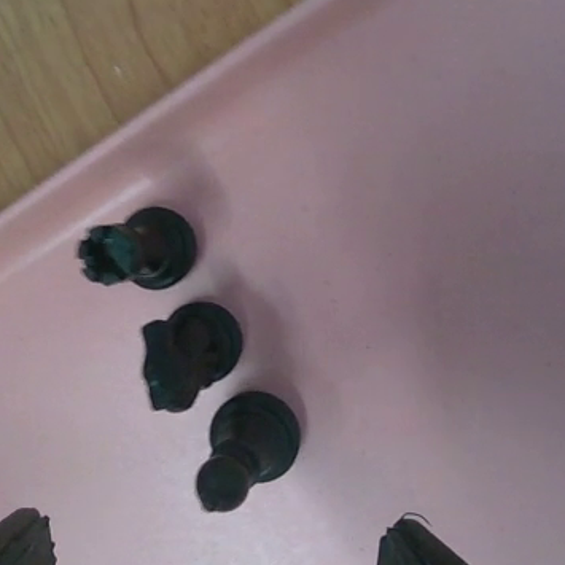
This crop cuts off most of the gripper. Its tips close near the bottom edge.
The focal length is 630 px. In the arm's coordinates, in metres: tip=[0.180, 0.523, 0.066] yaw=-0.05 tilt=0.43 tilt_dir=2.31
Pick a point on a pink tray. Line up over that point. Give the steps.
Pink tray: at (448, 179)
Spot straight below the gripper: (248, 508)
Error right in the image ≈ 0.030 m
Error up in the image ≈ 0.059 m
Image right, in the arm's axes = (cos(yaw), sin(yaw)) = (cos(-0.05), sin(-0.05)) = (0.999, -0.050)
Image up, in the arm's axes = (-sin(yaw), cos(yaw)) = (0.050, 0.999)
Move = error right × image right + error up × image up = 0.030 × (0.999, -0.050) + 0.059 × (0.050, 0.999) = (0.033, 0.057) m
Goal = tip + move = (0.180, 0.523) + (0.033, 0.057) = (0.213, 0.580) m
Length of the move = √(0.033² + 0.057²) = 0.066 m
Lined up already (within 0.02 m)? 0.066 ≥ 0.02, so no
